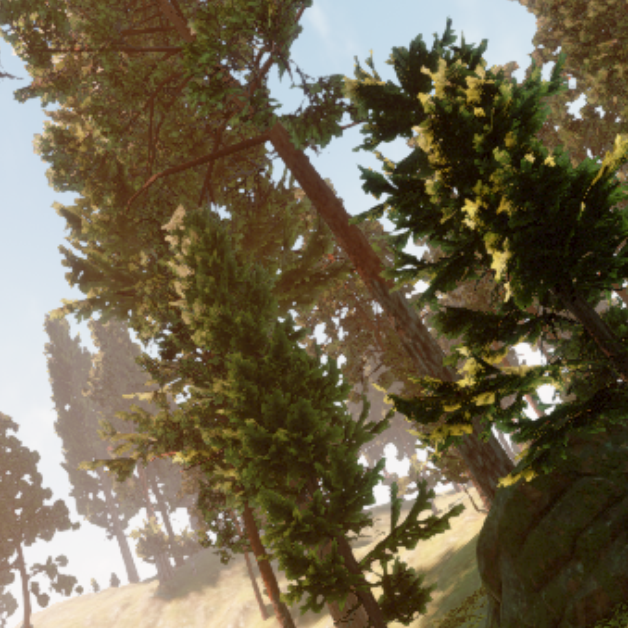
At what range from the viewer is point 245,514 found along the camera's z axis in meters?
28.4

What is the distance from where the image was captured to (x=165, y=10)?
38.1 metres

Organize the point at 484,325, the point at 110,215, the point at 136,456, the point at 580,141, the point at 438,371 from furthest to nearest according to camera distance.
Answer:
the point at 580,141, the point at 110,215, the point at 136,456, the point at 438,371, the point at 484,325

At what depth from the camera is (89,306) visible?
41574 mm

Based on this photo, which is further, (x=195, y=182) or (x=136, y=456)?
(x=195, y=182)

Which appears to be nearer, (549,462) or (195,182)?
(549,462)

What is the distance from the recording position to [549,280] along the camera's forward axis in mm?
14693

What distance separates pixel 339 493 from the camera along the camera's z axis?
20.9 metres

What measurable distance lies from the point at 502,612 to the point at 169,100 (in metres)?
32.4

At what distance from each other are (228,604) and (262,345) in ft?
190

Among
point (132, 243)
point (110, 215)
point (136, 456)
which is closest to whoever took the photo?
point (136, 456)

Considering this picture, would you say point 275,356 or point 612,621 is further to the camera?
point 275,356

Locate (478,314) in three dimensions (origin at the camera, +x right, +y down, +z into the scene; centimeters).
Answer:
(453, 9, 1764)

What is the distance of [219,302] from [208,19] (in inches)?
534

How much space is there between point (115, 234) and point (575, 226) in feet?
112

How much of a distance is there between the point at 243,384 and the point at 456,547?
3176cm

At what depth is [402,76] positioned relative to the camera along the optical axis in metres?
19.1

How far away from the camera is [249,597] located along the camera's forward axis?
69.4 metres

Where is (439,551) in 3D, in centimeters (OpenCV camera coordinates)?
(998, 1950, 4846)

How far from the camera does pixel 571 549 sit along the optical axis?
20021 mm

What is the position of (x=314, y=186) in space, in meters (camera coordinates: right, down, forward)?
(-0.23, -6.15, 30.11)

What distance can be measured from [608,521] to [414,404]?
10067mm

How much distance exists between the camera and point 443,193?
14.9 metres
